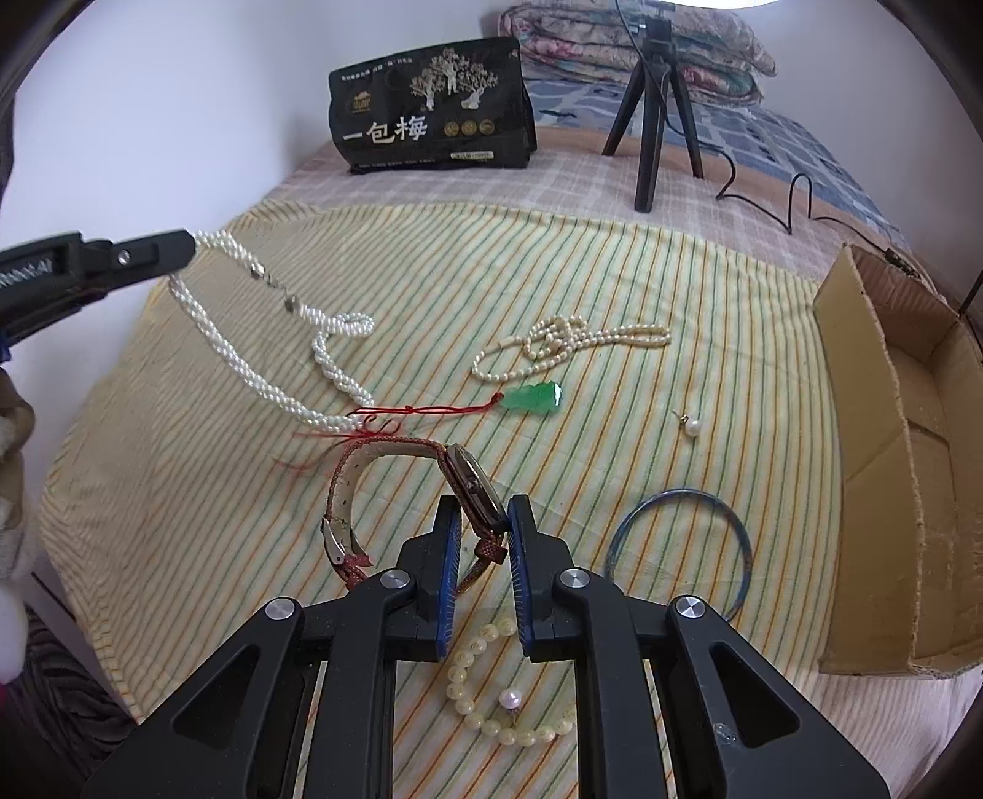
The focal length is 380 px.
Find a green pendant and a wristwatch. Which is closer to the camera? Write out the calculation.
Green pendant: at (533, 398), depth: about 18.4 cm
Wristwatch: at (473, 486), depth: about 10.7 cm
Comparison: 10.7 < 18.4
Closer: wristwatch
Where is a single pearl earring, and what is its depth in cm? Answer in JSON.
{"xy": [692, 426], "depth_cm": 16.3}
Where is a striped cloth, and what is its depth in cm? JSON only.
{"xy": [615, 276], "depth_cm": 22.7}
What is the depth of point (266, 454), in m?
0.190
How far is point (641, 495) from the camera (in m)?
0.154
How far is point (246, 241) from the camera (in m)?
0.333
